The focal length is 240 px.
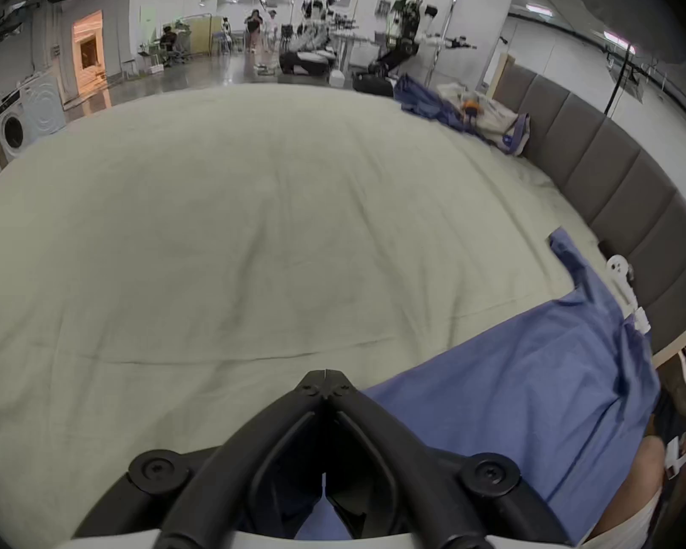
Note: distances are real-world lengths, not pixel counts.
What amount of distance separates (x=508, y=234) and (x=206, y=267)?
0.373 meters

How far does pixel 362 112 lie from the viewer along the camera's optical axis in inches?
19.17

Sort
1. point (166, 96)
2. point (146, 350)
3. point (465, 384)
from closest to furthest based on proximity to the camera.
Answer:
point (146, 350), point (465, 384), point (166, 96)

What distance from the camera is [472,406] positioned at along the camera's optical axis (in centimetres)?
14.0

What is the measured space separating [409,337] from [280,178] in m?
0.214

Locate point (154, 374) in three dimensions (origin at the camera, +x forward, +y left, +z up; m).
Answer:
(0.112, 0.117, -0.064)

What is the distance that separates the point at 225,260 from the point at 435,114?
75.9 centimetres

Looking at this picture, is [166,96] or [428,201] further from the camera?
[166,96]

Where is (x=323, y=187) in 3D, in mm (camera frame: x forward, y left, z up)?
(259, 21, 98)

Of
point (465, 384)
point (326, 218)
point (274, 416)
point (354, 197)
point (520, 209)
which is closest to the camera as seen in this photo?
point (274, 416)

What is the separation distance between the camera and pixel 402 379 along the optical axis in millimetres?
147

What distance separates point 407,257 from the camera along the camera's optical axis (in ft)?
0.719

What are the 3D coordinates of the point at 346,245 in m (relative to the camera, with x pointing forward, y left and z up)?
(0.212, -0.003, 0.026)

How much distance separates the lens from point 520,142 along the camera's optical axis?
61.5cm

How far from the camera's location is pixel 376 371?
5.90 inches

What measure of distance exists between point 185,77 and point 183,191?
465.9 cm

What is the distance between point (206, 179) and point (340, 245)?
0.569 ft

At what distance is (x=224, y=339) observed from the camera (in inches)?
5.48

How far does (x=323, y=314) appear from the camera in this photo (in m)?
0.167

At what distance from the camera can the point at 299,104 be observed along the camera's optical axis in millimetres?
452

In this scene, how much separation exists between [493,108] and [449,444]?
0.970m

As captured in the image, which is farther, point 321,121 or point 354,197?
point 321,121

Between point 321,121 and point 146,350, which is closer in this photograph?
point 146,350
